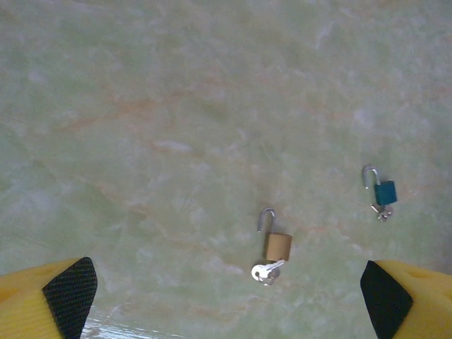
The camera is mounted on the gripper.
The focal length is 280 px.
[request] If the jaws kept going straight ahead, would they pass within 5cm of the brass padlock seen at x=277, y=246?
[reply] No.
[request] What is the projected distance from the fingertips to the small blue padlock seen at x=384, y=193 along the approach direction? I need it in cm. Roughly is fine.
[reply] About 20cm.
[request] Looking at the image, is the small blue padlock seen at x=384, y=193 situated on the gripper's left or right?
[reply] Right.
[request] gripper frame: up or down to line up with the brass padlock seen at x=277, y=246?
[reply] Down.
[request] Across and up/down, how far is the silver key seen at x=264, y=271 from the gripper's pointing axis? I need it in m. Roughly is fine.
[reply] 0.03m right, 0.14m down.
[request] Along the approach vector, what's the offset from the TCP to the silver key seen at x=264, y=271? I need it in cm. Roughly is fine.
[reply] About 11cm.
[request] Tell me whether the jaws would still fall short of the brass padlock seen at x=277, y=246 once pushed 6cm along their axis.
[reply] Yes.
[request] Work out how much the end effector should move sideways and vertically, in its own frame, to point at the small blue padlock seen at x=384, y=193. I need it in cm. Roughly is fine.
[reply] 18cm right, 11cm down.
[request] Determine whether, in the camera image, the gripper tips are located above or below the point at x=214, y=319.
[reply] Above.
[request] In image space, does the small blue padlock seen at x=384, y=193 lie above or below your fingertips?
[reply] Above.
